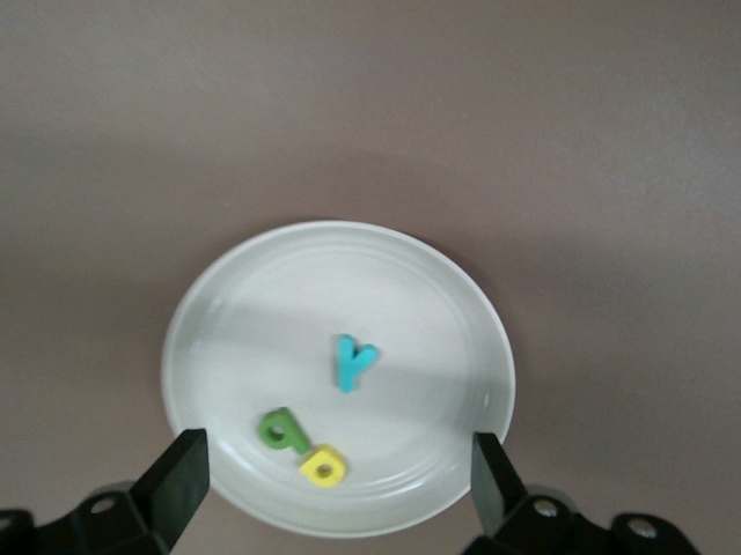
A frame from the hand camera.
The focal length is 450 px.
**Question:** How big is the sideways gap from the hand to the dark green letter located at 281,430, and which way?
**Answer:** left 4.6 cm

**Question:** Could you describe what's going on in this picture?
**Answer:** A round white plate sits on a plain brownish surface, with three small colourful letter-like pieces on it: one blue, one green and one yellow. Two black gripper fingers reach in from the bottom corners of the view.

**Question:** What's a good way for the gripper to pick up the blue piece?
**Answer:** Pinch it gently by its sides.

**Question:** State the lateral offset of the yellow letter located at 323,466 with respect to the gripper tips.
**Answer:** left 2.0 cm

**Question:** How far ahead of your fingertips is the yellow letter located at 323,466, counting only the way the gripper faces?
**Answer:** 11.9 cm

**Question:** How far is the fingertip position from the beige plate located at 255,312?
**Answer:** 12.0 cm

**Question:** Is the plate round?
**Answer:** Yes, the plate is round.

